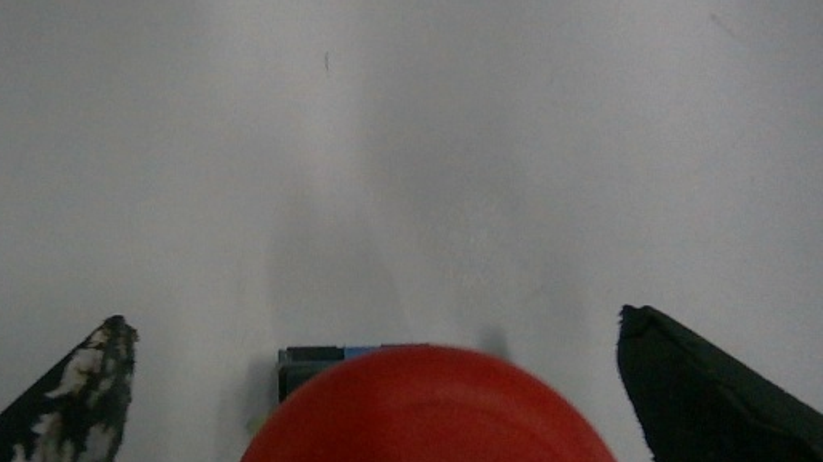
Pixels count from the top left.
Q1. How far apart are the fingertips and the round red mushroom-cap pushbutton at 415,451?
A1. about 1.3 in

